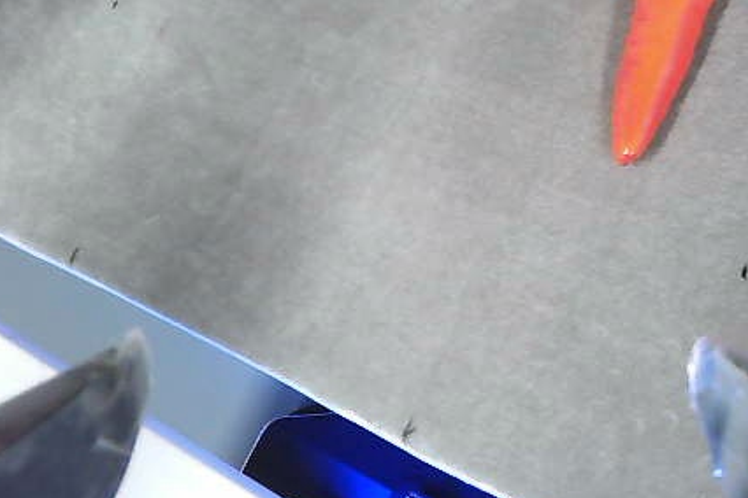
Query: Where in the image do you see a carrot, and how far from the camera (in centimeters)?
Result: x=678, y=11, 35.0 centimetres
